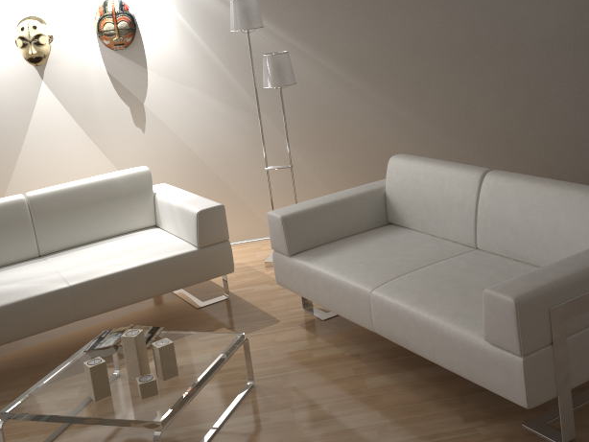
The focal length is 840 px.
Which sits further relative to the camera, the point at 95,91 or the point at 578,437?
the point at 95,91

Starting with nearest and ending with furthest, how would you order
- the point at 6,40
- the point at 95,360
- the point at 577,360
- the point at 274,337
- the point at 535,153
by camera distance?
the point at 577,360, the point at 95,360, the point at 274,337, the point at 6,40, the point at 535,153

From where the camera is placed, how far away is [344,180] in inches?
229

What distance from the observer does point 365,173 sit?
5.81m

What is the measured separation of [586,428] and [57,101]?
12.6 ft

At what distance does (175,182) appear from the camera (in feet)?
18.7

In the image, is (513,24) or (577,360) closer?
(577,360)

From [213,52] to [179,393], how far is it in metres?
2.84

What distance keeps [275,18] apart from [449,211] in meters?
2.14

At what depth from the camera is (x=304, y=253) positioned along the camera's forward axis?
4.21 meters

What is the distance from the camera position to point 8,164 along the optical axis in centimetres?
558

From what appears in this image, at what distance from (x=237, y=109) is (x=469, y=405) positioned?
286 centimetres

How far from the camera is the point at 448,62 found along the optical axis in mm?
5654

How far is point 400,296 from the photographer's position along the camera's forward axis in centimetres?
350

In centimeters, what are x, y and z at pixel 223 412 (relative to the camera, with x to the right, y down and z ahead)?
(-29, 77, 359)

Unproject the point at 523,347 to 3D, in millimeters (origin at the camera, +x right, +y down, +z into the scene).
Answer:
(759, 413, 2869)

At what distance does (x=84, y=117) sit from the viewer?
5.54 metres

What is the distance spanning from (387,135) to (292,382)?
243 centimetres

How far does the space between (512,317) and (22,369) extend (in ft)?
8.41

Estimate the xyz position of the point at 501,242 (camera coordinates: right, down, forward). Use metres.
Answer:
(0.91, 0.09, 3.73)

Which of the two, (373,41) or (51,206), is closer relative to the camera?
(51,206)

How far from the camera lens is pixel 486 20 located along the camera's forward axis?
560 centimetres

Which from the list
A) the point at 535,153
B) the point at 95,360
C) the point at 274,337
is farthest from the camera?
the point at 535,153
